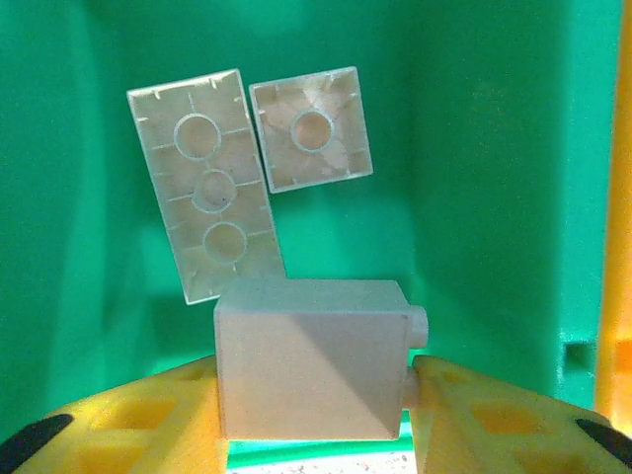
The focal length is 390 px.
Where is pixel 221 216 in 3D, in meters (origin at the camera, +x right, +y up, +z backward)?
(-0.028, 0.006, -0.115)

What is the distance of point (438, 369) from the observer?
0.263ft

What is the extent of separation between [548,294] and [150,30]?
13.1 cm

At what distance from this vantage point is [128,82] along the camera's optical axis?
12.0cm

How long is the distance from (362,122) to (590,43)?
61 mm

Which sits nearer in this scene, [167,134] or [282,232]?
[167,134]

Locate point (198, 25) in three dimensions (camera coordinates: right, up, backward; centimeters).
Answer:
(-3.8, 6.9, -12.4)

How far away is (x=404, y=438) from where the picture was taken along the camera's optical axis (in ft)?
0.395

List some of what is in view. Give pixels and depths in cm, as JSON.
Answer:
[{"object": "cream lego brick", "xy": [311, 360], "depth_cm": 7.7}]

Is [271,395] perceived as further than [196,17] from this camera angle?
No

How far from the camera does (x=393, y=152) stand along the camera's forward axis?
138 millimetres

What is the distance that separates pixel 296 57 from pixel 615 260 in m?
0.108

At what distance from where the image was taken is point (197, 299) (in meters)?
0.117

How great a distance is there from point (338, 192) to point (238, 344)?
0.254ft

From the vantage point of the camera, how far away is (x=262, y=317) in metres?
0.075

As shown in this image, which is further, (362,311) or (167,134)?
(167,134)

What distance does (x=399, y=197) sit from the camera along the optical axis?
0.141 meters

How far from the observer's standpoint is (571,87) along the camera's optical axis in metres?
0.066
